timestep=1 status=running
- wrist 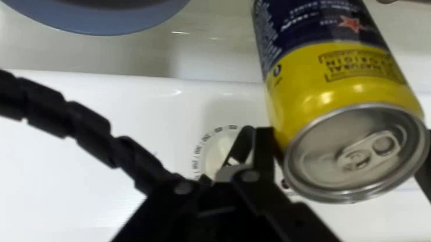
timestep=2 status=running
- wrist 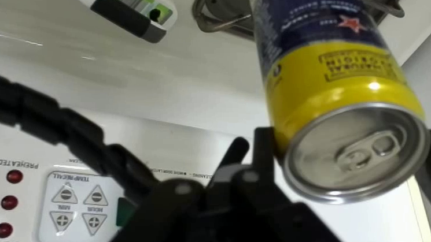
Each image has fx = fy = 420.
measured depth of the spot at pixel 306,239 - 3.5 inches
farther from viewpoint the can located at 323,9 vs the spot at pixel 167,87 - The spot at pixel 167,87
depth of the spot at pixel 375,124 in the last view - 5.3 inches
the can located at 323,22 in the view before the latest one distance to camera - 6.2 inches
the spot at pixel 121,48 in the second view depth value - 17.9 inches
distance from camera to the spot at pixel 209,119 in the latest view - 19.7 inches
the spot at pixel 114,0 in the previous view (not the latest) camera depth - 14.3 inches
